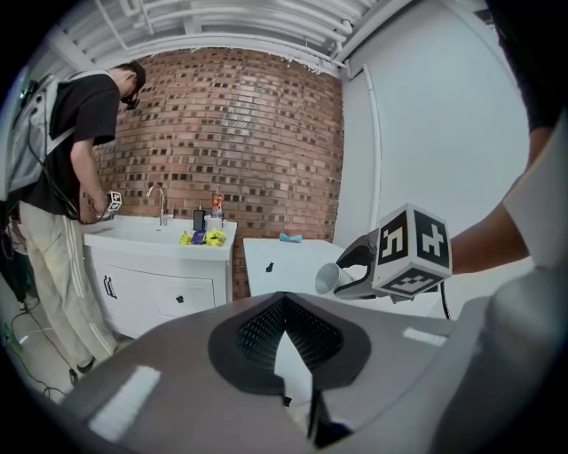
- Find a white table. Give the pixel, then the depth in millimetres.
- <285, 262>, 524 mm
